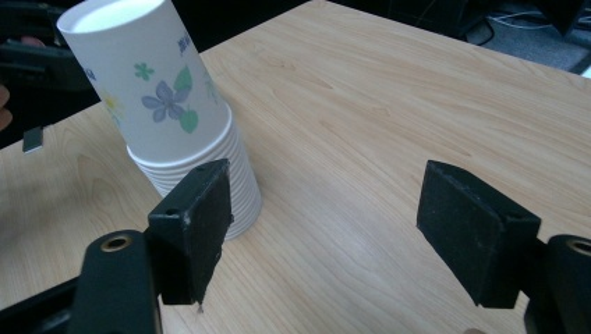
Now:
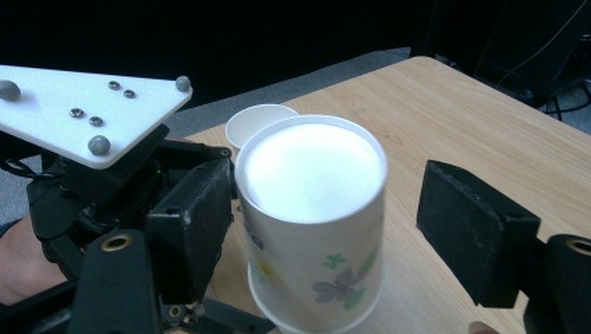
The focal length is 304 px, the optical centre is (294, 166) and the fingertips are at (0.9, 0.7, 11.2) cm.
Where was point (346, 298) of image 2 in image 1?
[178, 117]
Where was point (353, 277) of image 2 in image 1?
[173, 93]
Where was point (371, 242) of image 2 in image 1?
[178, 61]
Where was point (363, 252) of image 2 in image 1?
[170, 67]
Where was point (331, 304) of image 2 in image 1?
[168, 123]
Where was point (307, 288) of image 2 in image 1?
[140, 106]
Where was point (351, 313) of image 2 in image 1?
[197, 138]
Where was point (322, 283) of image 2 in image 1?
[147, 97]
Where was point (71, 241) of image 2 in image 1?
out of view
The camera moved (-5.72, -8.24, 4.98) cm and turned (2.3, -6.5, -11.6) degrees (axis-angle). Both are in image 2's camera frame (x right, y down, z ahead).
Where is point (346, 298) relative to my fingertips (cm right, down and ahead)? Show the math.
In image 1: (178, 117)
Lens distortion: small
With the camera's turn undone = (178, 117) rotated by (-2.3, 6.5, 11.6) degrees = (227, 113)
Disparity in y = 113 - 298 = -185 px
Pixels from centre = 113 - 166 = -53 px
Depth = (focal length * move down - pixels from centre * move ahead) / disparity = (304 * (-8.24) - (-53) * 4.98) / (-185) = (-2504.96 - (-263.94)) / (-185) = -2241.02 / (-185) = 12.1 cm
Right of the camera = (x - centre x) * depth / focal length = (346 - 294) * 12.1 / 304 = 2.1 cm
Down from the camera = (y - centre y) * depth / focal length = (298 - 166) * 12.1 / 304 = 5.3 cm
Offset = (right, down, depth) - fingertips = (2.1, 5.3, 12.1) - (0.9, 0.7, 11.2) = (1.2, 4.6, 0.9) cm
Between the fingers? no
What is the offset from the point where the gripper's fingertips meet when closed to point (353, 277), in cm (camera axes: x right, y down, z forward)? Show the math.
In image 1: (173, 93)
Lens distortion: small
With the camera's turn undone = (173, 93) rotated by (-2.3, 6.5, 11.6) degrees = (227, 90)
Disparity in y = 90 - 277 = -187 px
Pixels from centre = 90 - 166 = -76 px
Depth = (focal length * move down - pixels from centre * move ahead) / disparity = (304 * (-8.24) - (-76) * 4.98) / (-187) = (-2504.96 - (-378.48)) / (-187) = -2126.48 / (-187) = 11.4 cm
Right of the camera = (x - centre x) * depth / focal length = (353 - 294) * 11.4 / 304 = 2.2 cm
Down from the camera = (y - centre y) * depth / focal length = (277 - 166) * 11.4 / 304 = 4.2 cm
Offset = (right, down, depth) - fingertips = (2.2, 4.2, 11.4) - (0.9, 0.7, 11.2) = (1.3, 3.5, 0.2) cm
Between the fingers? no
